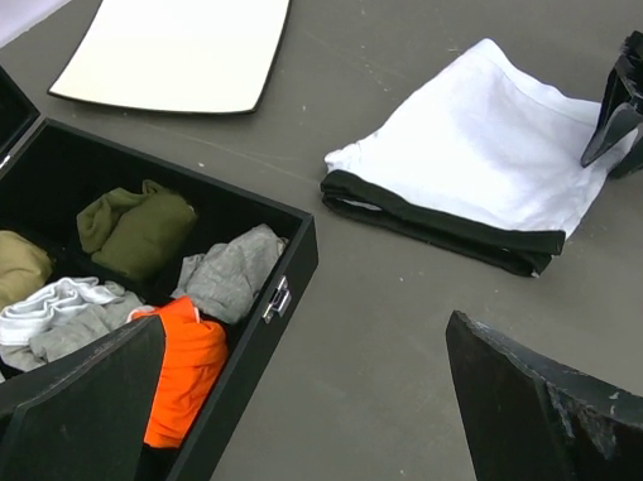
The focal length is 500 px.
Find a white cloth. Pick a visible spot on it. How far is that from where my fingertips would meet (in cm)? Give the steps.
Where the fingertips would meet: at (302, 327), depth ≈ 14.9 cm
White cloth: at (485, 145), depth ≈ 42.4 cm
Forward = object depth - fingertip depth = 42.4 - 14.9 = 27.5 cm
Right of the fingertips ≈ 16.0 cm
Down from the fingertips ≈ -12.1 cm
Total distance = √(forward² + right² + down²) = √(27.5² + 16.0² + (-12.1)²) = 34.0 cm
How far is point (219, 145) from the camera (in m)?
0.464
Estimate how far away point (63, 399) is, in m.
0.089
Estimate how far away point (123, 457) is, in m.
0.118
